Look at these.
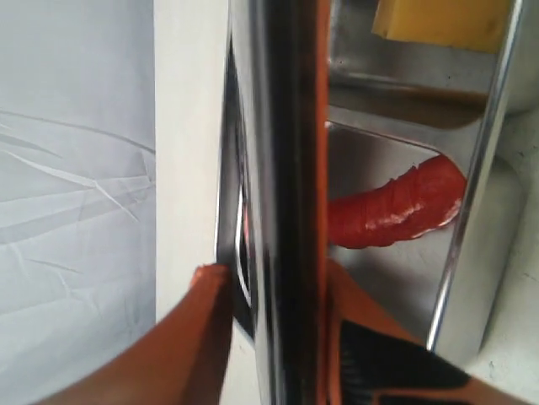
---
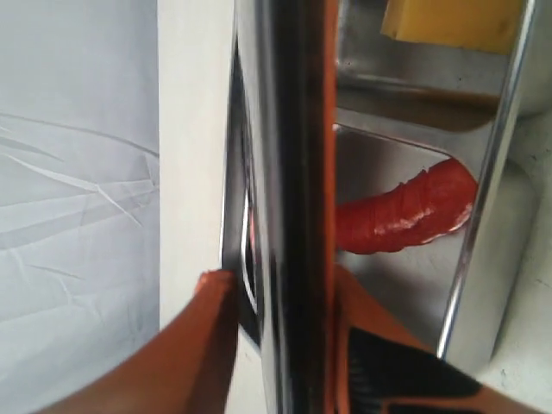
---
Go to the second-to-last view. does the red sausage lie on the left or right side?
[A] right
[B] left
[A]
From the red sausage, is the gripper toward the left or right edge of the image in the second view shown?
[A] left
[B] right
[A]
